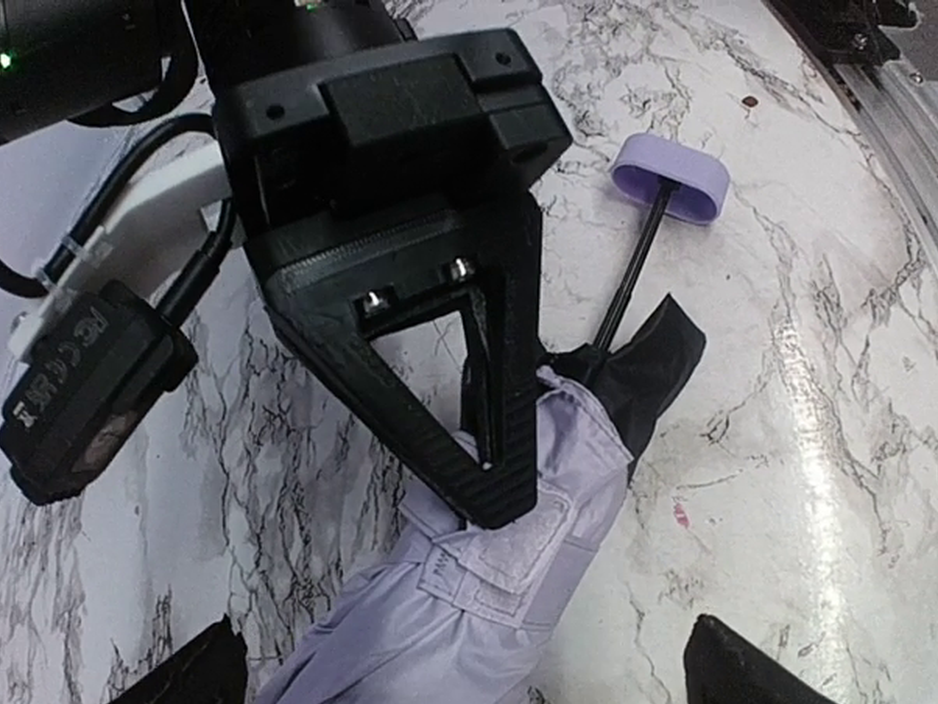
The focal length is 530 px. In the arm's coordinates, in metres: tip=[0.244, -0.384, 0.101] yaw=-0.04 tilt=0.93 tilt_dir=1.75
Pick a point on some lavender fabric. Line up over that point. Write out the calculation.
Lavender fabric: at (426, 653)
Spot straight below the gripper: (506, 651)
Gap right in the picture ≈ -0.019 m
Gap up in the picture ≈ -0.001 m
Picture right, in the arm's axes = (cos(yaw), sin(yaw)) = (cos(-0.04), sin(-0.04)) = (0.999, -0.040)
Picture up, in the arm's axes = (-sin(yaw), cos(yaw)) = (0.040, 0.999)
Move = gap right × picture right + gap up × picture up = -0.019 × (0.999, -0.040) + (-0.001) × (0.040, 0.999) = (-0.019, 0.000) m
Goal = tip + move = (0.244, -0.384) + (-0.019, 0.000) = (0.225, -0.384) m
Length of the move = √((-0.019)² + 0.000²) = 0.019 m
Lined up before moving (within 0.02 m)? 0.019 < 0.02, so yes
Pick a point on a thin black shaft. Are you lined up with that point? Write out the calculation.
Thin black shaft: at (616, 312)
Spot straight below the gripper: (506, 651)
Gap right in the picture ≈ 0.043 m
Gap up in the picture ≈ 0.127 m
Picture right, in the arm's axes = (cos(yaw), sin(yaw)) = (cos(-0.04), sin(-0.04)) = (0.999, -0.040)
Picture up, in the arm's axes = (-sin(yaw), cos(yaw)) = (0.040, 0.999)
Move = gap right × picture right + gap up × picture up = 0.043 × (0.999, -0.040) + 0.127 × (0.040, 0.999) = (0.048, 0.125) m
Goal = tip + move = (0.244, -0.384) + (0.048, 0.125) = (0.292, -0.259) m
Length of the move = √(0.048² + 0.125²) = 0.134 m
Lined up (within 0.02 m)? 0.134 ≥ 0.02, so no
